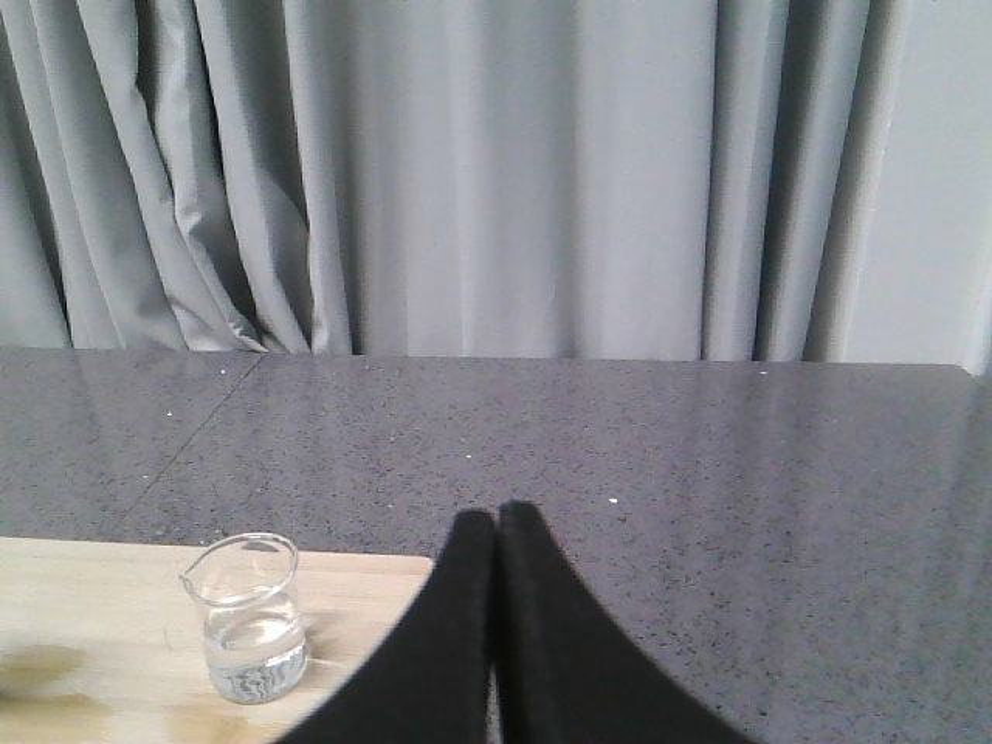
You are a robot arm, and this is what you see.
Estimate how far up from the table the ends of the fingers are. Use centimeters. 22.7 cm.
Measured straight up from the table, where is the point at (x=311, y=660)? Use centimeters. 1.9 cm.
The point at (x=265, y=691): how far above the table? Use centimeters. 2.5 cm.
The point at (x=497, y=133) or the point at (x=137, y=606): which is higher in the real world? The point at (x=497, y=133).
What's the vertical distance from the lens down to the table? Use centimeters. 30.3 cm.
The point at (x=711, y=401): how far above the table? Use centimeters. 0.0 cm.
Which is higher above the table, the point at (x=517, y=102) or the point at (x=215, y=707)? The point at (x=517, y=102).
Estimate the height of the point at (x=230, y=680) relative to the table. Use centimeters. 3.4 cm.
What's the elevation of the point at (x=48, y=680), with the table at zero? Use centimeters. 1.9 cm.
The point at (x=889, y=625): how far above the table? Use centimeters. 0.0 cm.
